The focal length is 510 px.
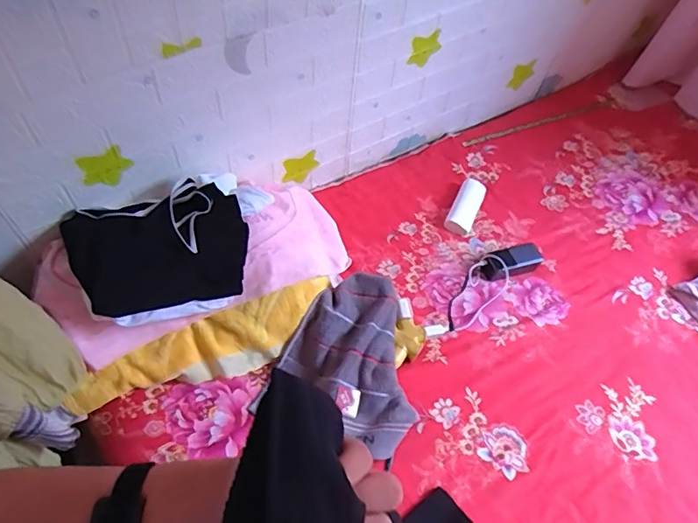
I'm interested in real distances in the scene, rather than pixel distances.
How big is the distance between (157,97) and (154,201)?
0.20m

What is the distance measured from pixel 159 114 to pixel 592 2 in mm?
1207

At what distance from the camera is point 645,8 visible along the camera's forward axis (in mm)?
1460

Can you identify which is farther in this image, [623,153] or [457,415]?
[623,153]

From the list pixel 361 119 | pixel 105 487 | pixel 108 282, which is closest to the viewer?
pixel 105 487

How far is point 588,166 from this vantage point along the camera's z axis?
1.39 meters

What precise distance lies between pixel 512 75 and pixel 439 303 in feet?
2.16

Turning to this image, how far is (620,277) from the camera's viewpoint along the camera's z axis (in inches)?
48.77

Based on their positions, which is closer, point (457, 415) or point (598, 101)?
point (457, 415)

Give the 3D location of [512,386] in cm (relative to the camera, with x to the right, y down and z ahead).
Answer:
(32.6, 25.0, 103.9)

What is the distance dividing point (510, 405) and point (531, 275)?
1.054 feet

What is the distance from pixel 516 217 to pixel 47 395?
1.05 meters

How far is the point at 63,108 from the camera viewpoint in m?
0.73

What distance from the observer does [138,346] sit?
0.87m

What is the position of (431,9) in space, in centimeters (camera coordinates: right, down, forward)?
(16.1, -49.8, 101.3)

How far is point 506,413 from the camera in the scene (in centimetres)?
100.8

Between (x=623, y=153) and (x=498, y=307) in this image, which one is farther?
(x=623, y=153)

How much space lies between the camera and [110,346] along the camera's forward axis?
85.1cm

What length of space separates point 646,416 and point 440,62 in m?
0.84

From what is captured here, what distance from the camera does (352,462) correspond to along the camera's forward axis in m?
0.31

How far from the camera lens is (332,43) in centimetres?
94.4

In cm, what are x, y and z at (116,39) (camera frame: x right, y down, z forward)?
(-32.7, -31.3, 69.8)

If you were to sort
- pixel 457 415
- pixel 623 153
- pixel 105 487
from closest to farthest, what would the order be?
pixel 105 487 < pixel 457 415 < pixel 623 153
